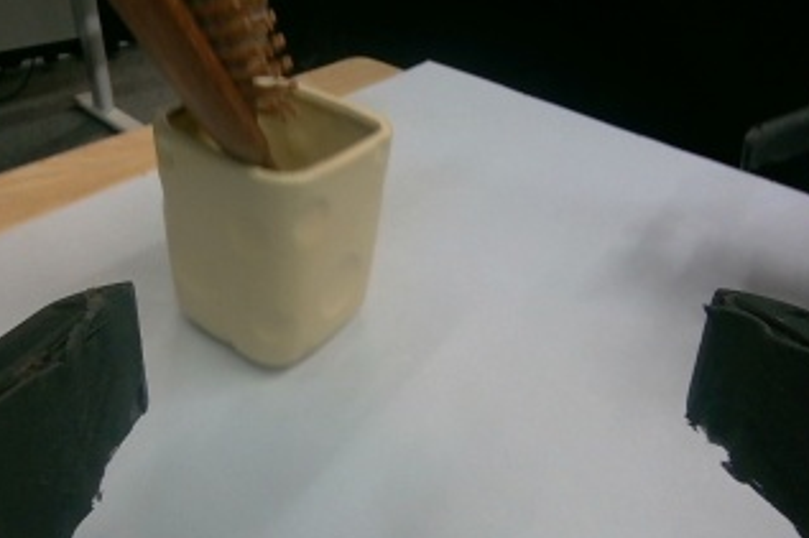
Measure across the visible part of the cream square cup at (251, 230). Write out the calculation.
Physical span ~ 9.9 cm
Edge pixels: (166, 240), (379, 215)
Span in the image = sqrt((379 - 166)**2 + (240 - 215)**2) = 214 px
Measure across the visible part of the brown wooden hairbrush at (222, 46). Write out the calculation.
Physical span ~ 3.9 cm
Edge pixels: (171, 83), (268, 13)
Span in the image = sqrt((268 - 171)**2 + (83 - 13)**2) = 120 px
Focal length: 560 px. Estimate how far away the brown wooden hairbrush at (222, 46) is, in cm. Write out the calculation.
Depth = focal length * physical span / span in the image = 560 * 3.9 / 120 = 18.2 cm
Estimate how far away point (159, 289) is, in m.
0.308
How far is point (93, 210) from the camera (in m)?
0.356
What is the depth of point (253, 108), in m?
0.188
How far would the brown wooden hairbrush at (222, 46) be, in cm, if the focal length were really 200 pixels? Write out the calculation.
Depth = focal length * physical span / span in the image = 200 * 3.9 / 120 = 6.5 cm
